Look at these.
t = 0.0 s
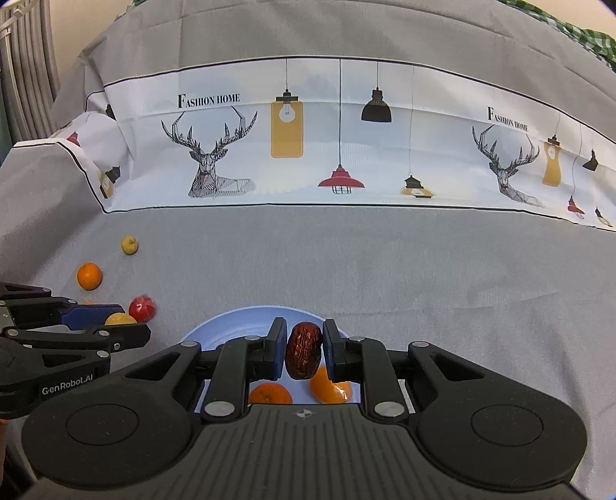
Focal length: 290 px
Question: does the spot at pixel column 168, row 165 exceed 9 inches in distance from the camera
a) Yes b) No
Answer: a) Yes

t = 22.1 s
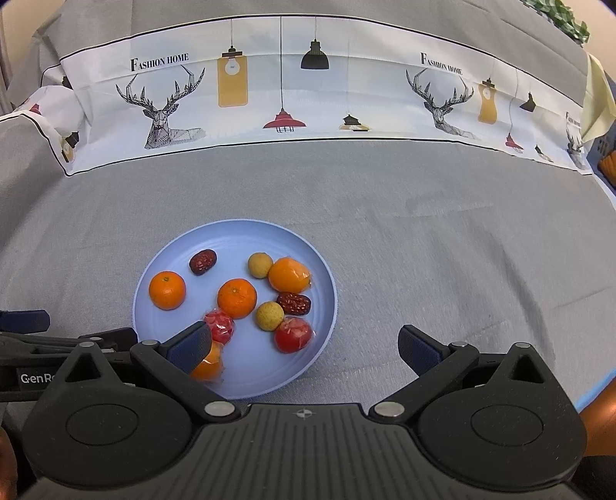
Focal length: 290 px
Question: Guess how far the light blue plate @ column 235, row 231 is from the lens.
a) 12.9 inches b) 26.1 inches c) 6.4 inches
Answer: a) 12.9 inches

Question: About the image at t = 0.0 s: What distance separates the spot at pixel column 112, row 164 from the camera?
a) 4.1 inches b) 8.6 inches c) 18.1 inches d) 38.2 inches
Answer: c) 18.1 inches

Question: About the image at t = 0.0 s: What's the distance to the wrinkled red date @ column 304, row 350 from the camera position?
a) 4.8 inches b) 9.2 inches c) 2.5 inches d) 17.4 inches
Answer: a) 4.8 inches

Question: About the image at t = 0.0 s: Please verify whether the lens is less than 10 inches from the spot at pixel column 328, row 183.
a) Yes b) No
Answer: b) No

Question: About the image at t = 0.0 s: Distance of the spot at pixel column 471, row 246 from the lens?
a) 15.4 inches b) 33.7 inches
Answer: a) 15.4 inches

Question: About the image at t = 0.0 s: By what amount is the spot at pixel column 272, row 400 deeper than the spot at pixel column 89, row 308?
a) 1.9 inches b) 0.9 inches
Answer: a) 1.9 inches

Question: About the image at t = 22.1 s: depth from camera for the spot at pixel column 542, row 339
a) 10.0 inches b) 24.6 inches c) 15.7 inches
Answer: a) 10.0 inches

